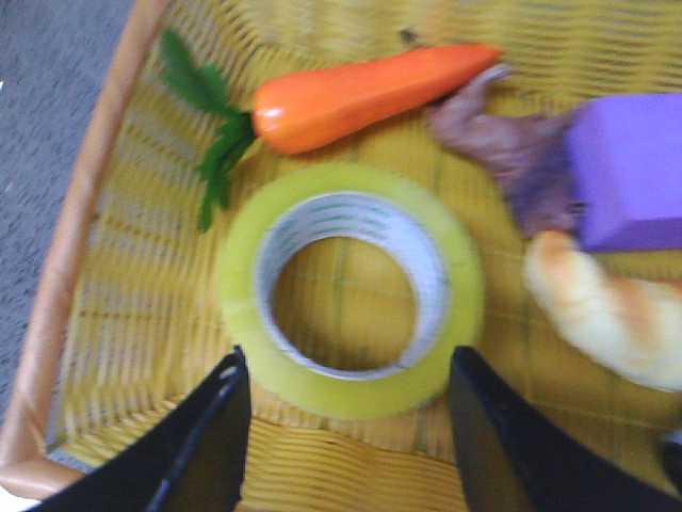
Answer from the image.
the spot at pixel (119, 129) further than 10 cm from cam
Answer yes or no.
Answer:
Yes.
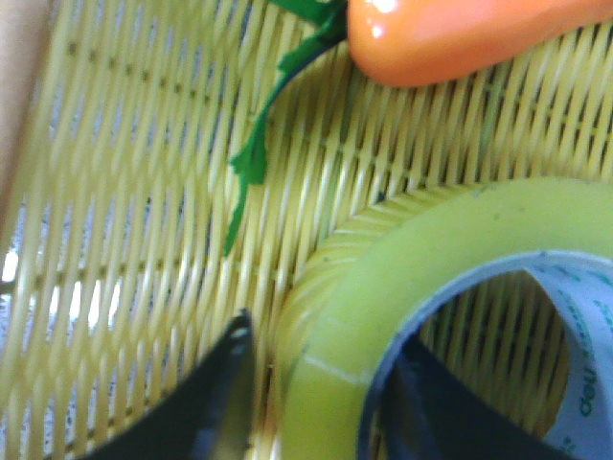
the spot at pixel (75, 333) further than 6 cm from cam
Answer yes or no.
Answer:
Yes.
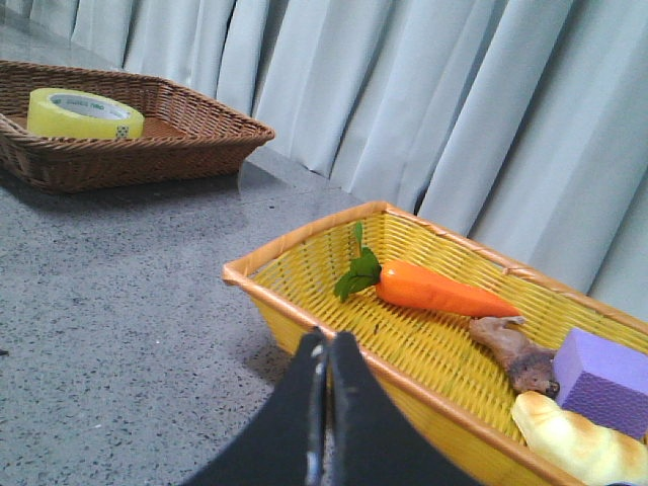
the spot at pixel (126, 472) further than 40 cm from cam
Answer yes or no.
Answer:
No.
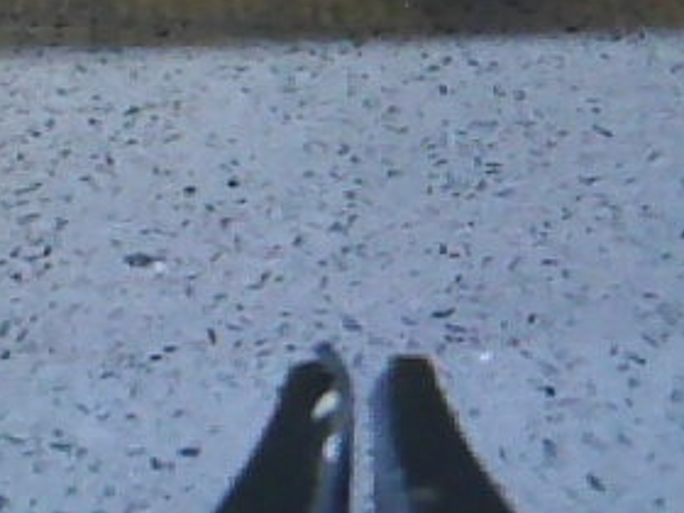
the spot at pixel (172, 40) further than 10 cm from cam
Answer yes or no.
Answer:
Yes.
